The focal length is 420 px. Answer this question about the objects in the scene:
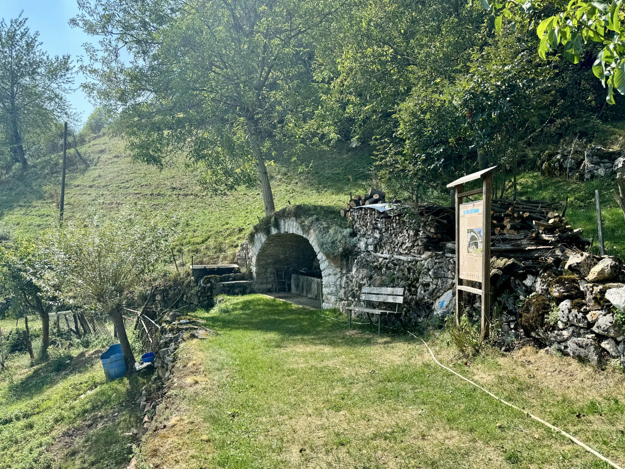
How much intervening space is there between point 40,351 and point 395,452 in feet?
48.6

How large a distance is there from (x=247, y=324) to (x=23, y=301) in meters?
9.22

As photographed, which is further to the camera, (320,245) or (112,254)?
(320,245)

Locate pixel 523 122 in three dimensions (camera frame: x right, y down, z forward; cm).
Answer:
(491, -261, 976)

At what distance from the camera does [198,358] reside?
806 centimetres

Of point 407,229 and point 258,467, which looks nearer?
point 258,467

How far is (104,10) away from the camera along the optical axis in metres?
16.1

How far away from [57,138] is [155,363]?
126 ft

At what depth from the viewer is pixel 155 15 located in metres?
16.1

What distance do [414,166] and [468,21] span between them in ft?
28.4

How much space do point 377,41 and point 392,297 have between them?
11.7 meters

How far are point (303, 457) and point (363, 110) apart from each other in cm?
1455

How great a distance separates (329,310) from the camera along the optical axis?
1148 centimetres

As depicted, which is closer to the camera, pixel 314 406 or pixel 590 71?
pixel 314 406

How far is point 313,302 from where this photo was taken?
45.9 ft

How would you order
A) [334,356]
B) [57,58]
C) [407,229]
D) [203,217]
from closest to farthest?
[334,356], [407,229], [203,217], [57,58]

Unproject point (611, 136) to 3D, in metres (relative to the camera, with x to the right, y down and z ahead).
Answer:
(8.86, -2.90, 12.41)

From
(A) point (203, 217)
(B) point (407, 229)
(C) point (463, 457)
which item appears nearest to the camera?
(C) point (463, 457)

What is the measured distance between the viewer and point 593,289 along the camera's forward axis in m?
4.93

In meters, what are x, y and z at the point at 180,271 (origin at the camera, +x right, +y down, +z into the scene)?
(-5.09, 1.45, 16.37)

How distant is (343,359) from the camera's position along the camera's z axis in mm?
7143

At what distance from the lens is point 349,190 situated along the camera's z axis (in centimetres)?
1894

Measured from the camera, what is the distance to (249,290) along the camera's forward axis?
15.8 metres
